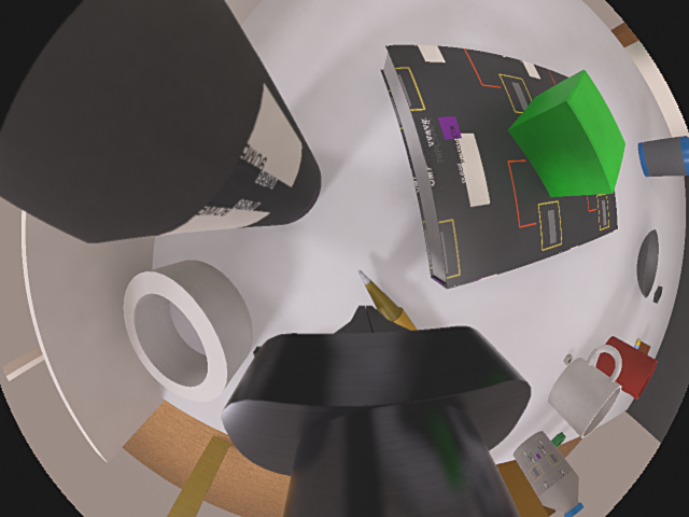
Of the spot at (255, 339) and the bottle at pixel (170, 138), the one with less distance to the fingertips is the spot at (255, 339).
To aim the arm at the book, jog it 7.1 centimetres to the right and 9.8 centimetres up.
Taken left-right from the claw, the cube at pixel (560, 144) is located 11.2 centimetres to the right.
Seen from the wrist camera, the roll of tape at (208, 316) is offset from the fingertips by 9.5 centimetres to the left.
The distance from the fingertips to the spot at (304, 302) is 4.6 centimetres.
